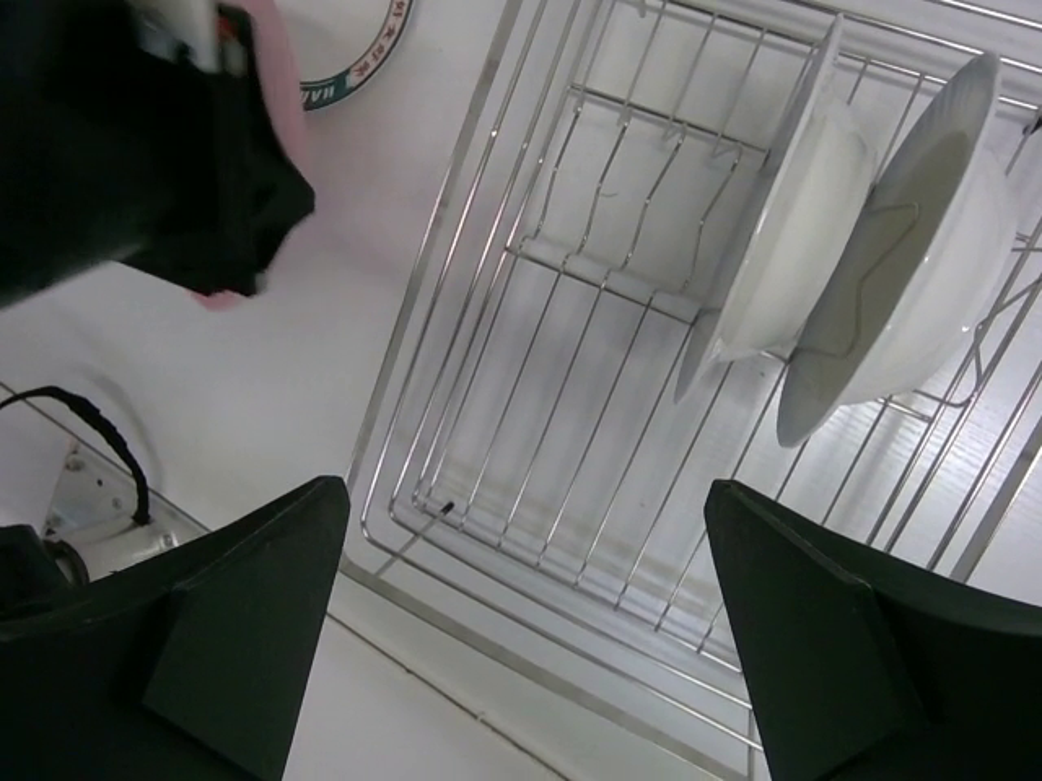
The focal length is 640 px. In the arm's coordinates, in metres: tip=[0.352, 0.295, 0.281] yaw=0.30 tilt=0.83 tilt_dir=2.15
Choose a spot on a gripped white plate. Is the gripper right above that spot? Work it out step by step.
Gripped white plate: at (909, 292)
Where the gripper would land: (650, 402)
Gap right in the picture ≈ 0.105 m
Gap up in the picture ≈ 0.053 m
Picture right, in the arm's axes = (cos(yaw), sin(yaw)) = (cos(0.30), sin(0.30)) = (0.955, 0.296)
Picture up, in the arm's axes = (-sin(yaw), cos(yaw)) = (-0.296, 0.955)
Move = gap right * picture right + gap up * picture up = 0.105 * (0.955, 0.296) + 0.053 * (-0.296, 0.955) = (0.085, 0.082) m
Target = tip + move = (0.352, 0.295) + (0.085, 0.082) = (0.437, 0.377) m
Distance to move = sqrt(0.085^2 + 0.082^2) = 0.118 m
Lined up (within 0.02 m)? 0.118 >= 0.02, so no
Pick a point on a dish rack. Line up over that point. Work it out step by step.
Dish rack: at (529, 480)
Where the gripper would land: (650, 402)
Gap right in the picture ≈ -0.085 m
Gap up in the picture ≈ -0.058 m
Picture right, in the arm's axes = (cos(yaw), sin(yaw)) = (cos(0.30), sin(0.30)) = (0.955, 0.296)
Picture up, in the arm's axes = (-sin(yaw), cos(yaw)) = (-0.296, 0.955)
Move = gap right * picture right + gap up * picture up = -0.085 * (0.955, 0.296) + (-0.058) * (-0.296, 0.955) = (-0.064, -0.081) m
Target = tip + move = (0.352, 0.295) + (-0.064, -0.081) = (0.288, 0.214) m
Distance to move = sqrt((-0.064)^2 + (-0.081)^2) = 0.103 m
Already lined up (within 0.02 m)? 0.103 >= 0.02, so no
